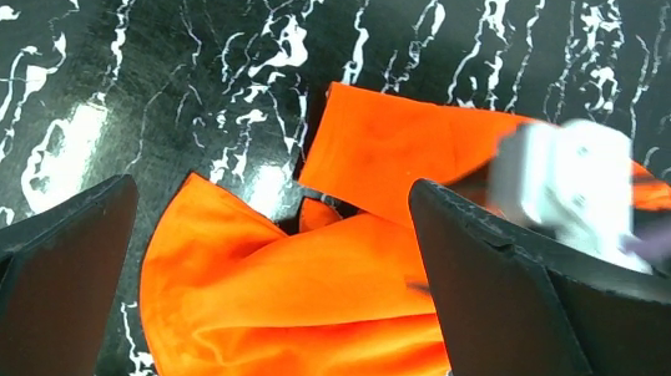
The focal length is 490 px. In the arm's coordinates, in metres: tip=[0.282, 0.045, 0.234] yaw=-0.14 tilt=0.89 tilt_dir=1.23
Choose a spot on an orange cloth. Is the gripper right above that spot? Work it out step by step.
Orange cloth: at (306, 325)
Going straight down, the gripper lands at: (203, 150)
Error right in the image ≈ 0.073 m
Error up in the image ≈ -0.128 m
Image right, in the arm's axes = (cos(yaw), sin(yaw)) = (cos(-0.14), sin(-0.14)) = (0.990, -0.140)
Image up, in the arm's axes = (-sin(yaw), cos(yaw)) = (0.140, 0.990)
Move = error right × image right + error up × image up = 0.073 × (0.990, -0.140) + (-0.128) × (0.140, 0.990) = (0.054, -0.137) m
Goal = tip + move = (0.282, 0.045) + (0.054, -0.137) = (0.336, -0.092) m
Length of the move = √(0.054² + (-0.137)²) = 0.147 m
Lined up (within 0.02 m)? 0.147 ≥ 0.02, so no
